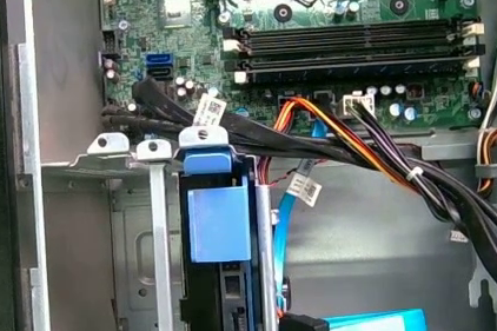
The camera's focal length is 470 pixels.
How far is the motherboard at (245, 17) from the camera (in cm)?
30.0
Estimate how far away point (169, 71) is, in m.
0.301
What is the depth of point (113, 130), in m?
0.301
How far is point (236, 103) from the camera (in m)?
0.302
